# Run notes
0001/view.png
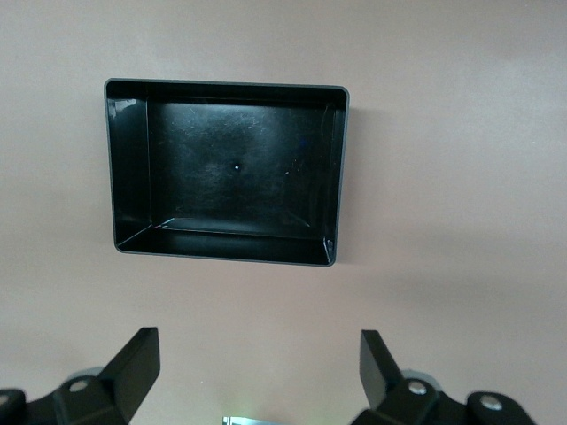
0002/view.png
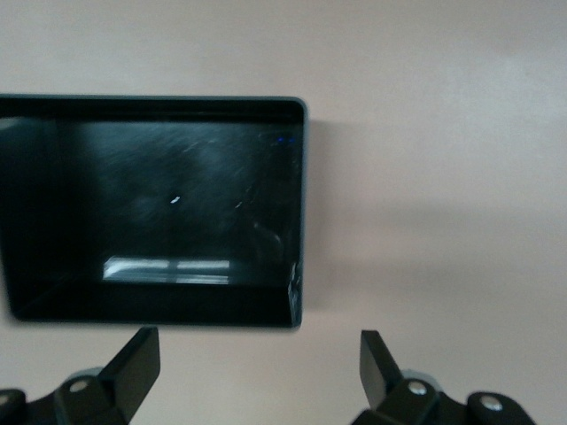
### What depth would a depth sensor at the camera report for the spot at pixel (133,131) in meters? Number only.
0.415

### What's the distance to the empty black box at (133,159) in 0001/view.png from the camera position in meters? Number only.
0.527

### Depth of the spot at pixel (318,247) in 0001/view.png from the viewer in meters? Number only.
0.546

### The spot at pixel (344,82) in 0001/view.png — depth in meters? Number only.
0.520

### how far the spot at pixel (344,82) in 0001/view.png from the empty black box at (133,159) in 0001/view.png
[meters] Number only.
0.344

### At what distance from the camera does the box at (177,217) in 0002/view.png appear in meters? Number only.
0.438

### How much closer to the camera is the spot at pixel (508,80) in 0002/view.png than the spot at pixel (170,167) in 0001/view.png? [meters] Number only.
0.167

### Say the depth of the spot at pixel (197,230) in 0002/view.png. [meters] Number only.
0.442

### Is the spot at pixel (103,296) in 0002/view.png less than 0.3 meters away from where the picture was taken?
No

